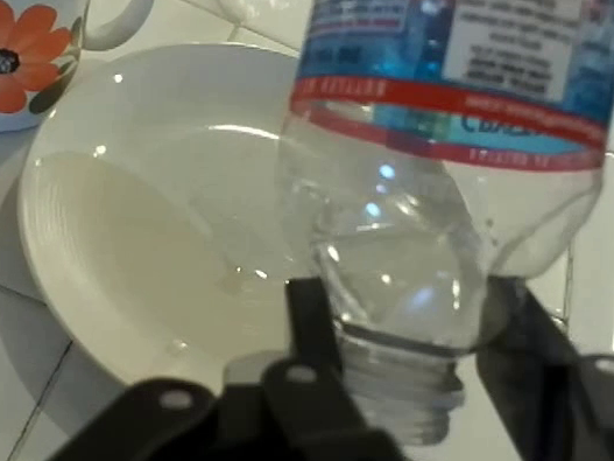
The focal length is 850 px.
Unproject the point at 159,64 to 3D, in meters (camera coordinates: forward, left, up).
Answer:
(0.431, 0.076, 0.084)

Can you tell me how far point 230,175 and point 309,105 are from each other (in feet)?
0.918

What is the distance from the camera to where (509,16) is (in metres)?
0.136

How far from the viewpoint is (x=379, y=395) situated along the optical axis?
152 millimetres

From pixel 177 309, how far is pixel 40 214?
0.236 ft

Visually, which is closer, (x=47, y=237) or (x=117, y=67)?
(x=47, y=237)

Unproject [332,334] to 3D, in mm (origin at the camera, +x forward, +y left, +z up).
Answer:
(142, -4, -17)

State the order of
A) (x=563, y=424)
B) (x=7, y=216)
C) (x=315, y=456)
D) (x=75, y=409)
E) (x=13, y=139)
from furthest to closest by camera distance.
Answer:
(x=13, y=139)
(x=7, y=216)
(x=75, y=409)
(x=563, y=424)
(x=315, y=456)

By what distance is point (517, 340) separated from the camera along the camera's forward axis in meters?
0.148

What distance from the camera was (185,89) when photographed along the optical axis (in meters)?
0.439

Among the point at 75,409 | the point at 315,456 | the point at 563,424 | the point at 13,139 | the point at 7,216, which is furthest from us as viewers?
the point at 13,139

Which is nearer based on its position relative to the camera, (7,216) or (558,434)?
(558,434)

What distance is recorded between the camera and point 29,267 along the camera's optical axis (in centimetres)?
36.3

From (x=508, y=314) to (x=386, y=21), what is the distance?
55mm

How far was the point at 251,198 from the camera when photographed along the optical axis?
0.424 m

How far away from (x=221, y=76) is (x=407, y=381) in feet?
1.060

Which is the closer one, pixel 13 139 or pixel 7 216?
pixel 7 216

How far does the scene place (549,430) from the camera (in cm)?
13.7

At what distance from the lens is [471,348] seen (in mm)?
152

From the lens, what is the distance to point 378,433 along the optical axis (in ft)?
0.341

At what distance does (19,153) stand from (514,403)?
0.308m

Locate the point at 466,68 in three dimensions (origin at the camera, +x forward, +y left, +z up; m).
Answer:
(0.137, -0.025, 0.026)

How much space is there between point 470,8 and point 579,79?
0.021 m
